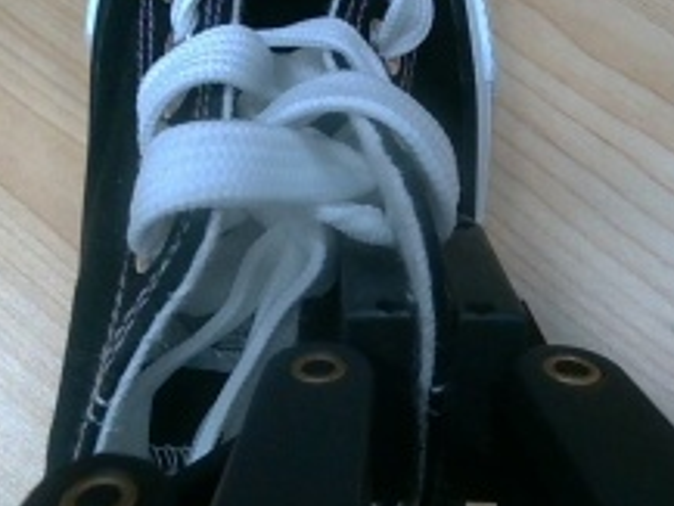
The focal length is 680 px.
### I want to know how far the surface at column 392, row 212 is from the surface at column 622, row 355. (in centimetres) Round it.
9 cm.

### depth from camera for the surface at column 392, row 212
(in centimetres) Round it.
10 cm.

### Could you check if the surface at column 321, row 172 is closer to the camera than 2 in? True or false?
False.

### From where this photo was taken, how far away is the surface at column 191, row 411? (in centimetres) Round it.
11 cm.

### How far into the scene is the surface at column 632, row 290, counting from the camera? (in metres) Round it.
0.16 m.

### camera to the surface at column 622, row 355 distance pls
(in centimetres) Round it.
16 cm.

